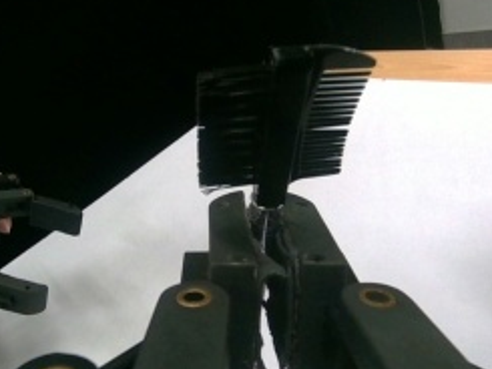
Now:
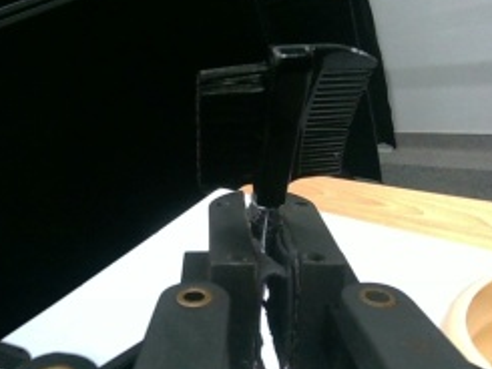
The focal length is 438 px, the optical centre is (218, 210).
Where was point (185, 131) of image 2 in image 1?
[217, 38]
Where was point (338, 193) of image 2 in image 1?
[399, 64]
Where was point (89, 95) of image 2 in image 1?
[115, 0]
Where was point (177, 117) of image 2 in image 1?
[208, 23]
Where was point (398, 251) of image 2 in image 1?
[481, 102]
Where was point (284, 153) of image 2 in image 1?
on the gripper
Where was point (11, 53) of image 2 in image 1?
out of view
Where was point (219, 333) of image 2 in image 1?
on the gripper
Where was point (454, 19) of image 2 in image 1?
out of view
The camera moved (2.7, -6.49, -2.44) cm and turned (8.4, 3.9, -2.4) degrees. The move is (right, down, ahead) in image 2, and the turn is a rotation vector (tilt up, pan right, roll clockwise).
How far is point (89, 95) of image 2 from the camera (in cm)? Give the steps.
In image 1: (115, 0)
Lens distortion: small
With the camera's turn undone = (115, 0) rotated by (-8.4, -3.9, 2.4) degrees = (97, 67)
Parallax in y = 67 - 95 = -28 px
Pixels from centre = 67 - 210 = -143 px
Depth = (focal length * move down - pixels from centre * move ahead) / parallax = (438 * (-6.49) - (-143) * (-2.44)) / (-28) = (-2842.62 - 348.92) / (-28) = -3191.54 / (-28) = 114.0 cm
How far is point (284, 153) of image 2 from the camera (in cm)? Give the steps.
In image 1: it moves with the camera, so can't triangulate
Estimated depth ~ 8.5 cm
